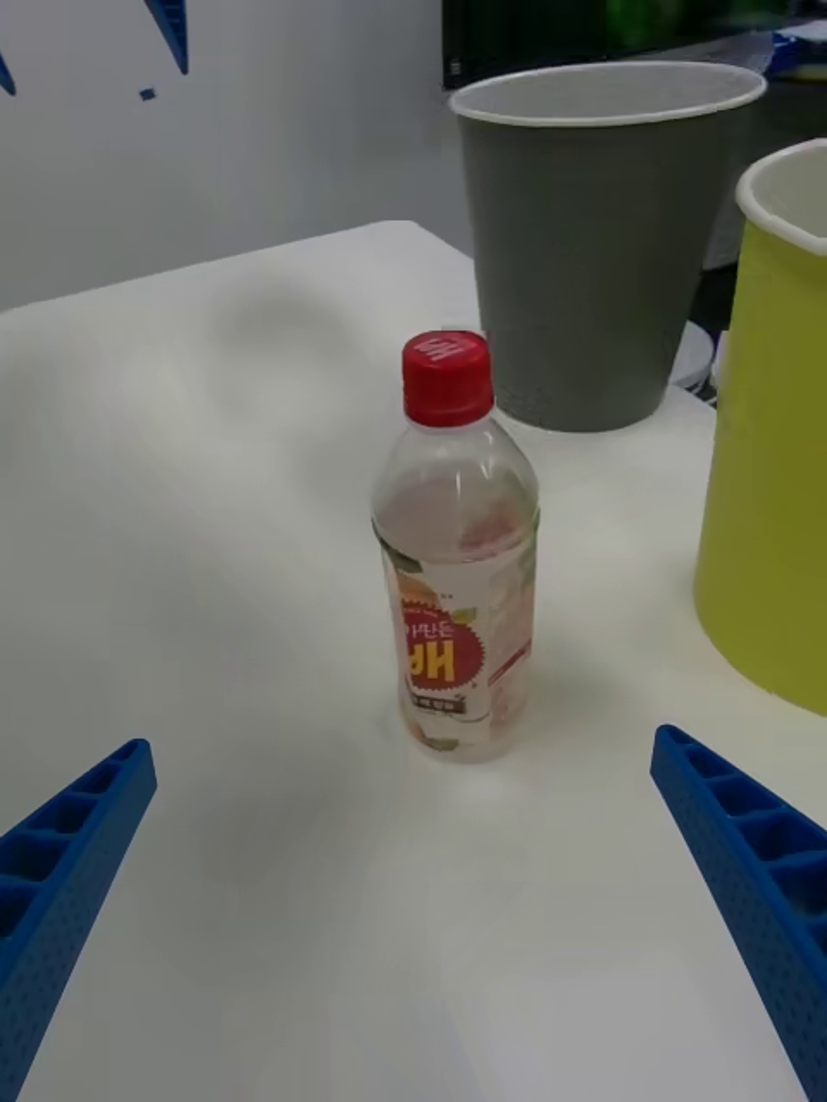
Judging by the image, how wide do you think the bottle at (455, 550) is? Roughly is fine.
6 centimetres

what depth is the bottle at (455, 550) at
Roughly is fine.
25 centimetres

